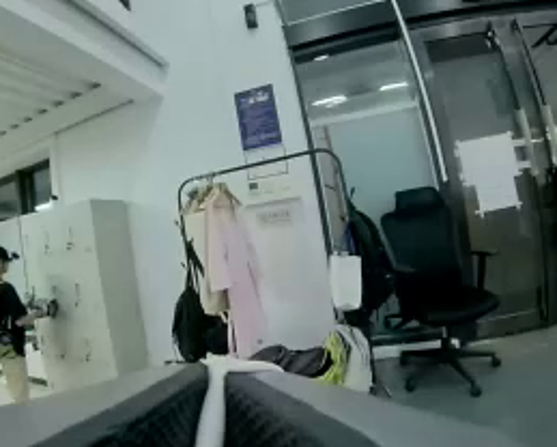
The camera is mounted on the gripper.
i need the depth for the spot at <203, 142>
[meters] 2.42 m
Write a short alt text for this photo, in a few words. Room with lockers, garments on a rack and a black chair
What's the depth of the office chair seen at <439, 274> in this frame? [meters] 2.32 m
Work out whether the spot at <241, 278> or the spot at <108, 145> is the more distant one. The spot at <108, 145>
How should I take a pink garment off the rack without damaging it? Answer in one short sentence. Lift it off the bar by its hanger rather than pulling on the fabric.
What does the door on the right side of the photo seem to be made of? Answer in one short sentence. It seems to be made of glass with a metal frame.
At what distance from the camera does the spot at <362, 364> appear? [meters] 1.74 m
